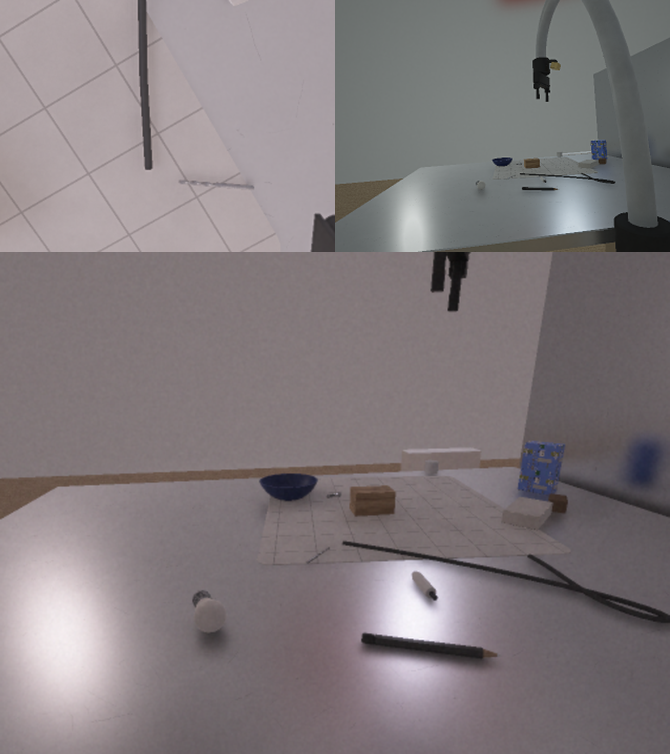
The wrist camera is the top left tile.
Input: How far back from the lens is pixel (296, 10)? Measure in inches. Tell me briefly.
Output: Judging by eye, pixel (296, 10) is 16.6 inches from the camera.
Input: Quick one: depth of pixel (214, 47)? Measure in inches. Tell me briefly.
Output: The picture puts pixel (214, 47) at a depth of 16.6 inches.
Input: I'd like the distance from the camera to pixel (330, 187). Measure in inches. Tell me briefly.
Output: The depth of pixel (330, 187) is 18.2 inches.
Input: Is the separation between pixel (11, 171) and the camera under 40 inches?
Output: Yep.
